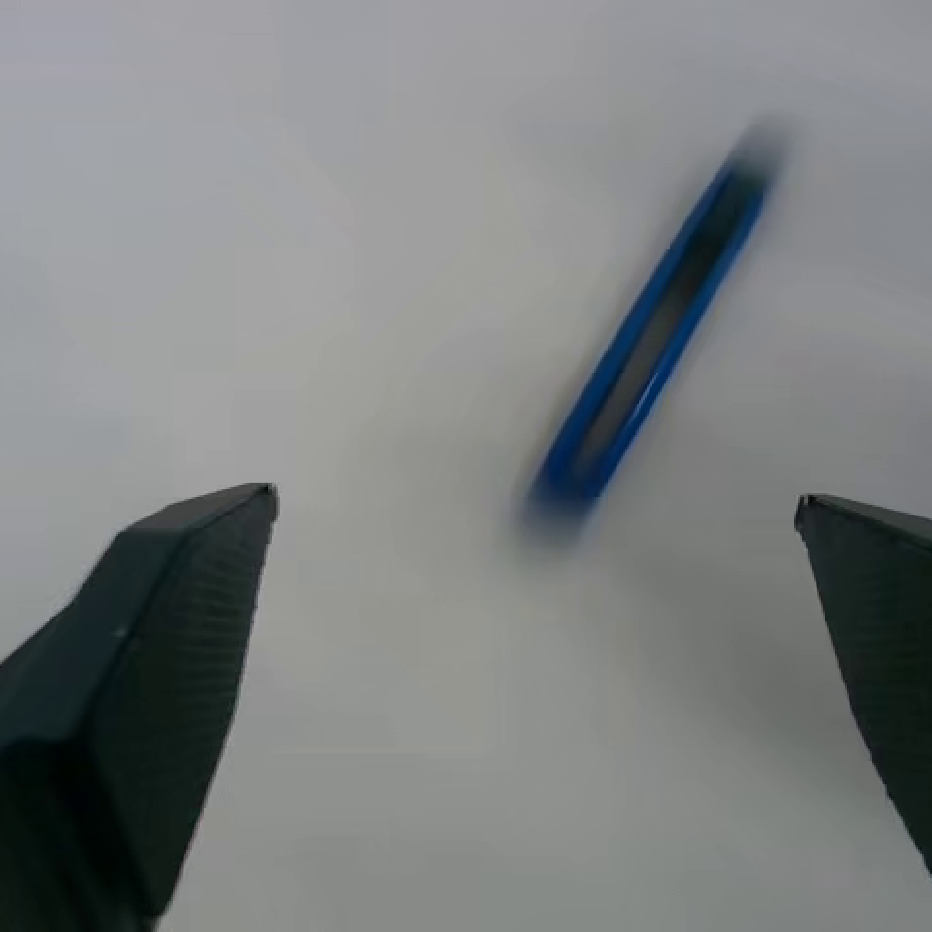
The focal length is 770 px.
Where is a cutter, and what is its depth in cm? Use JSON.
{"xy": [649, 350], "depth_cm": 19.5}
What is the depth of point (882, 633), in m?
0.082
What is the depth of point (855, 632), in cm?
8.9
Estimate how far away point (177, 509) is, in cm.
9.7
